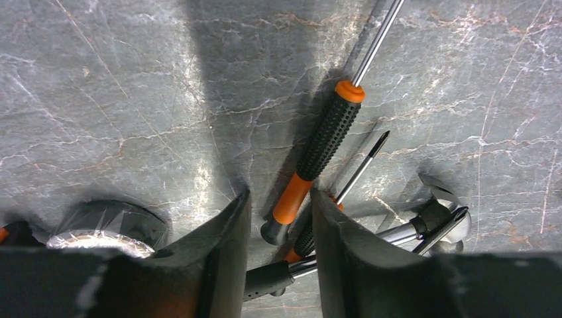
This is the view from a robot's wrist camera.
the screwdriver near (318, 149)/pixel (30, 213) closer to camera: the screwdriver near (318, 149)
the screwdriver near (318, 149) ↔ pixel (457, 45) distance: 6.4cm
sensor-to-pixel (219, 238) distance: 8.4cm
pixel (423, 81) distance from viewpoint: 11.3cm
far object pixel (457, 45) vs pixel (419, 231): pixel (419, 231)
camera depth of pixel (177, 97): 10.8cm
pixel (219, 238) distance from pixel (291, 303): 19.8cm
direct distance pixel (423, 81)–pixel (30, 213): 19.6cm
